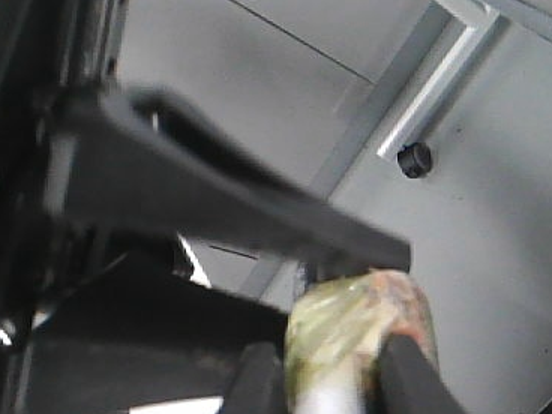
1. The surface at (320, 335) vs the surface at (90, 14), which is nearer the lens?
The surface at (320, 335), it seems.
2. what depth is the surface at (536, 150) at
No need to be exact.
Close to 1166 mm.
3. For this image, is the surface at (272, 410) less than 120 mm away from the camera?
yes
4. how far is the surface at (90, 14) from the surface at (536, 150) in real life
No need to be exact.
Around 1105 mm.
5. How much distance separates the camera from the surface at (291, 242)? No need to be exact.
That's 146 mm.
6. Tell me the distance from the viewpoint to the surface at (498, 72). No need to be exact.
Depth: 1251 mm.
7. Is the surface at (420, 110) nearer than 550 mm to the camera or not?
no
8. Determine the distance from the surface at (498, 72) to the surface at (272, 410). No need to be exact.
Estimated: 1248 mm.
